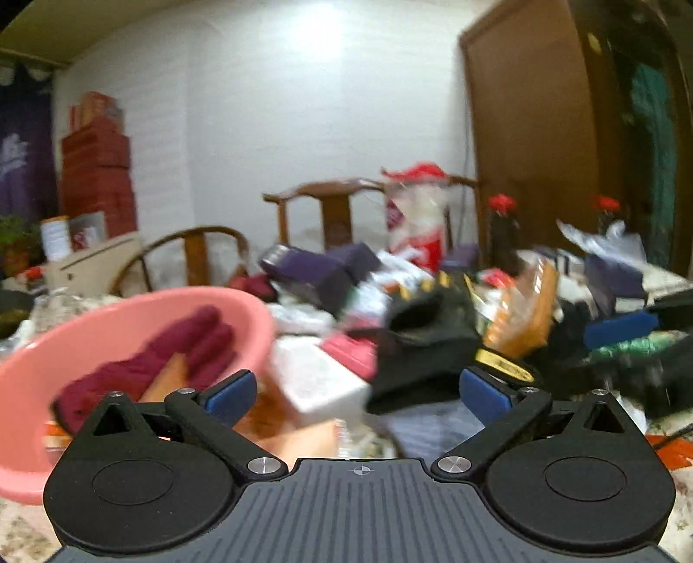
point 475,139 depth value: 1439 millimeters.
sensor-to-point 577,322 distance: 302 millimeters.
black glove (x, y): 425,342
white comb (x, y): No white comb in view.
